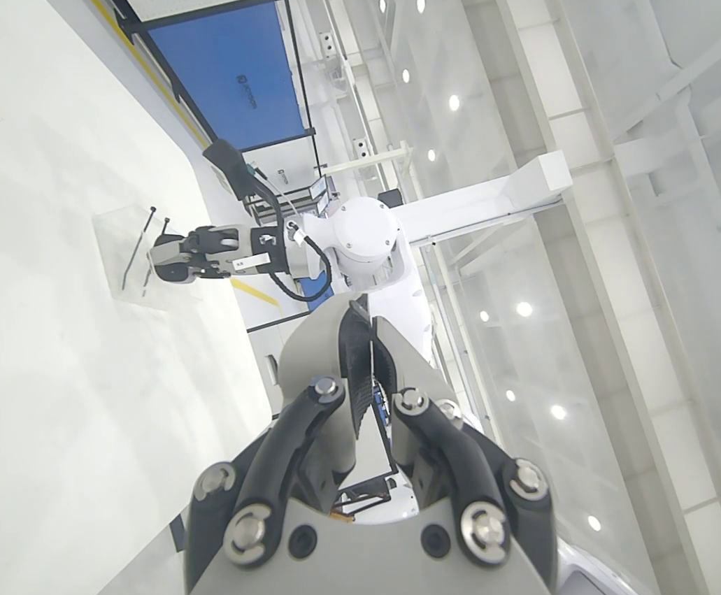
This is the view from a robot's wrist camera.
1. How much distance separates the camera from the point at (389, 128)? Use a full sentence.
The point at (389, 128) is at a depth of 4.51m.
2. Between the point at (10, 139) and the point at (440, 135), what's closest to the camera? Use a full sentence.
Weighing the point at (10, 139) against the point at (440, 135) for camera distance, the nearer is the point at (10, 139).
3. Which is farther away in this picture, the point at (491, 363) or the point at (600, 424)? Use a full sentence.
Comparing the point at (600, 424) and the point at (491, 363), the more distant object is the point at (491, 363).
